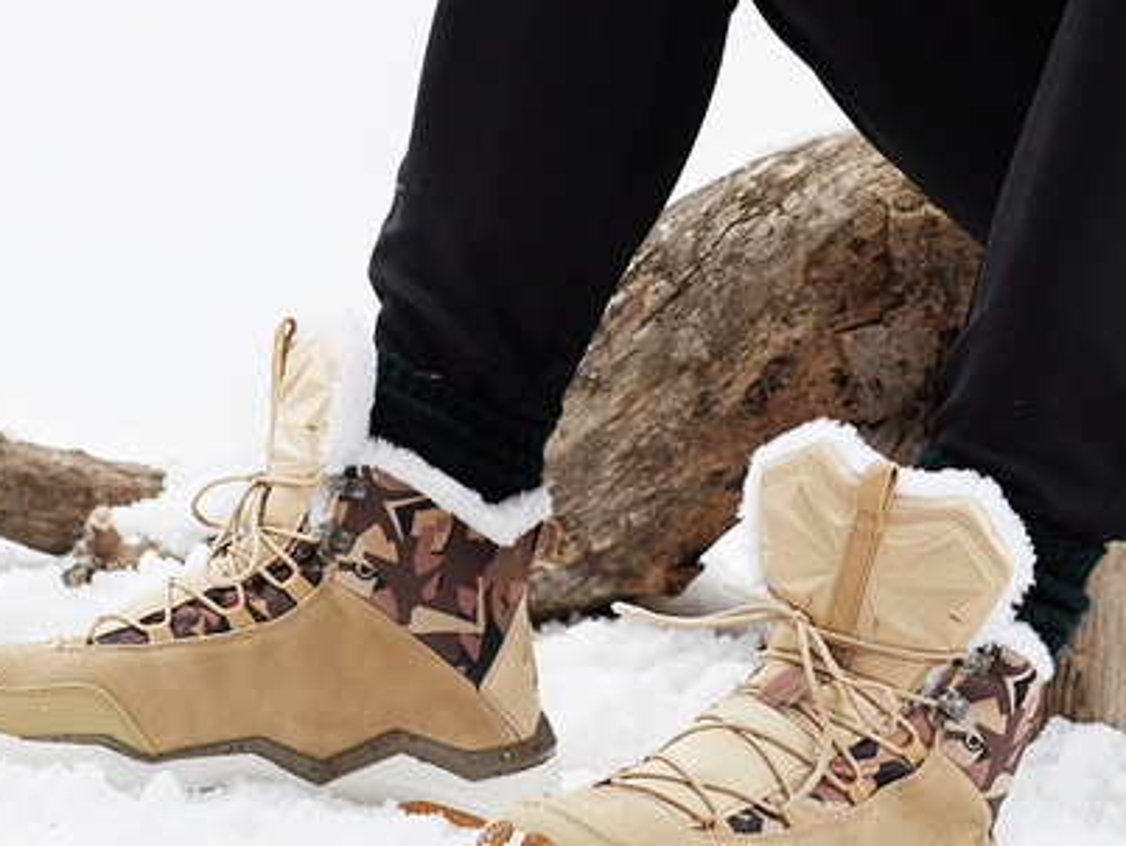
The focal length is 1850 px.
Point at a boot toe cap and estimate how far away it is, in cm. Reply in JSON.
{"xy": [7, 693], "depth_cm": 76.5}
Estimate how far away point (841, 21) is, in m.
0.75
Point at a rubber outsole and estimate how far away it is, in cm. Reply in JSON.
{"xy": [203, 768], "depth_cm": 78.0}
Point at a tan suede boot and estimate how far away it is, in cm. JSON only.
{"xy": [278, 648], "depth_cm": 77.7}
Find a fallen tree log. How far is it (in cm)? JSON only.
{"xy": [746, 357], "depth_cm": 104.8}
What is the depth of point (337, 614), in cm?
77.6
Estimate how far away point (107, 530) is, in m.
1.20
